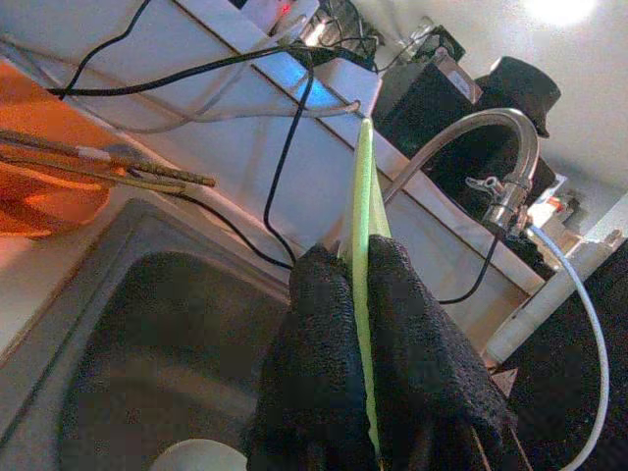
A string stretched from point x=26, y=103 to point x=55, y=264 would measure 5.8in.
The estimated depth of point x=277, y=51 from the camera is 16.5in.
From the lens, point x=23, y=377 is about 7.9in away.
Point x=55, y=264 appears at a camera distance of 10.9in.
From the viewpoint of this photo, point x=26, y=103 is 12.6in away.
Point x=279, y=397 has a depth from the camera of 2.4in.
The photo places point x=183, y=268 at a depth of 16.4in.
